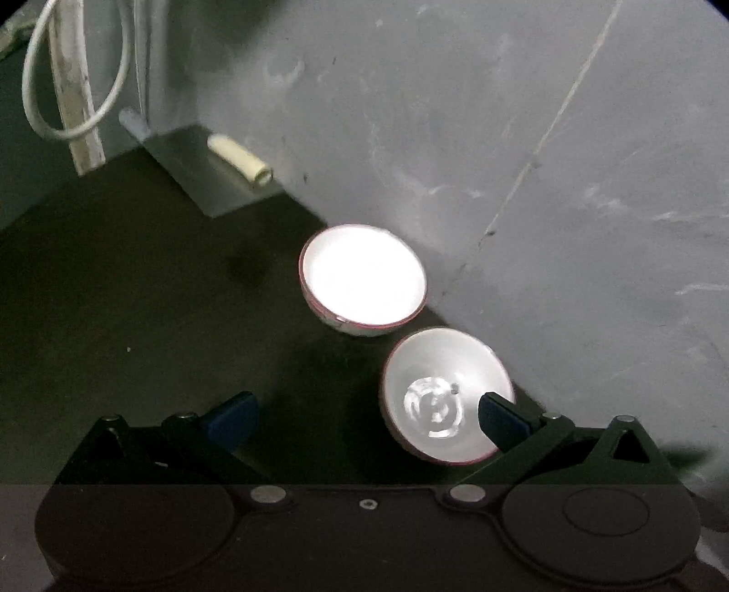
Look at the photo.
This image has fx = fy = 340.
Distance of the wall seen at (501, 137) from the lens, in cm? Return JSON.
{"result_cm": 17.4}
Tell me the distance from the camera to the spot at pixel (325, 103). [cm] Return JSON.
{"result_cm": 23.7}
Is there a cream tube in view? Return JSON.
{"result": true}
